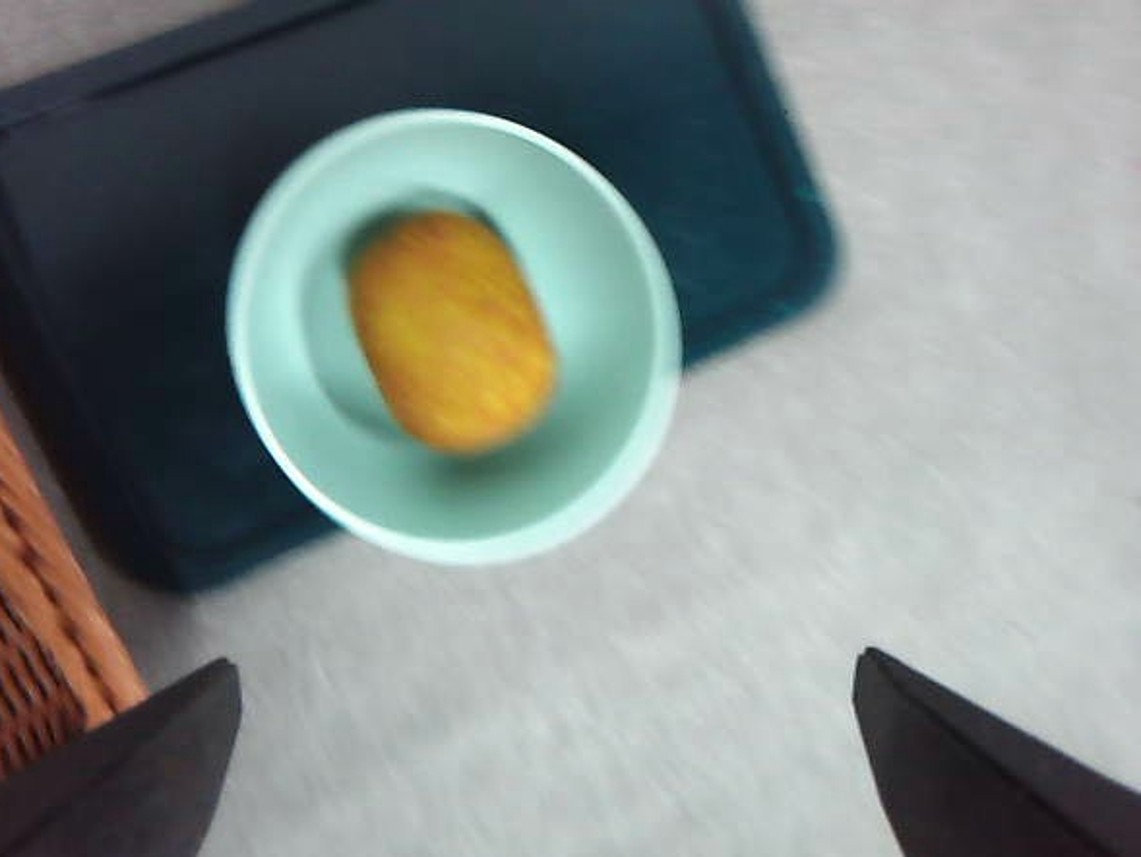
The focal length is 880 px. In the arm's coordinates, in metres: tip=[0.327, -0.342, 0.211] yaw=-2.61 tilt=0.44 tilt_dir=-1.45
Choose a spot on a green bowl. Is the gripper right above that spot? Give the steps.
Green bowl: at (595, 476)
Spot straight below the gripper: (457, 572)
Gap right in the image: about 0.036 m
Gap up in the image: about 0.032 m
Image right, in the arm's axes = (cos(yaw), sin(yaw)) = (cos(-2.61), sin(-2.61)) = (-0.862, -0.507)
Image up, in the arm's axes = (-sin(yaw), cos(yaw)) = (0.507, -0.862)
Move = gap right * image right + gap up * image up = 0.036 * (-0.862, -0.507) + 0.032 * (0.507, -0.862) = (-0.015, -0.046) m
New position = tip + move = (0.327, -0.342) + (-0.015, -0.046) = (0.312, -0.388) m
Length of the move = sqrt((-0.015)^2 + (-0.046)^2) = 0.048 m
Lined up (within 0.02 m)? 0.048 >= 0.02, so no
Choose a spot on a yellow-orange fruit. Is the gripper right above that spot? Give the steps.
Yellow-orange fruit: at (454, 330)
Spot straight below the gripper: (457, 572)
Gap right in the image: about -0.005 m
Gap up in the image: about 0.075 m
Image right, in the arm's axes = (cos(yaw), sin(yaw)) = (cos(-2.61), sin(-2.61)) = (-0.862, -0.507)
Image up, in the arm's axes = (-sin(yaw), cos(yaw)) = (0.507, -0.862)
Move = gap right * image right + gap up * image up = -0.005 * (-0.862, -0.507) + 0.075 * (0.507, -0.862) = (0.042, -0.062) m
New position = tip + move = (0.327, -0.342) + (0.042, -0.062) = (0.369, -0.404) m
Length of the move = sqrt(0.042^2 + (-0.062)^2) = 0.075 m
Lined up (within 0.02 m)? 0.075 >= 0.02, so no
